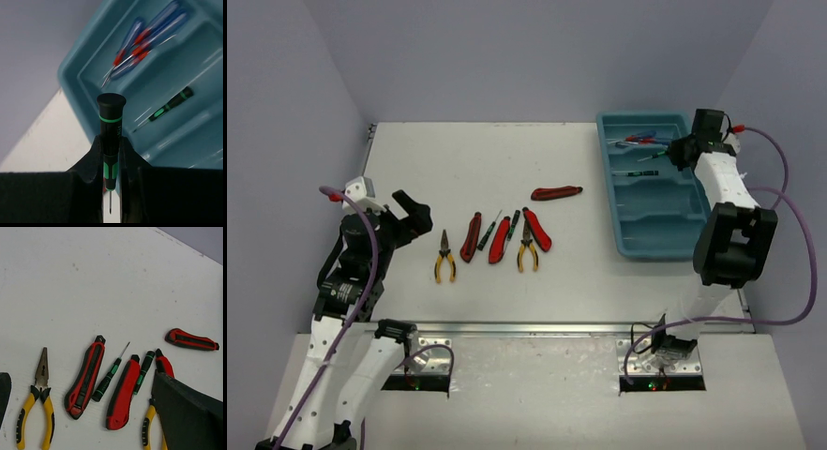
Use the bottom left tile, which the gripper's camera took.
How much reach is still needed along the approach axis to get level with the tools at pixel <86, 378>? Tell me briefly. 14.0 cm.
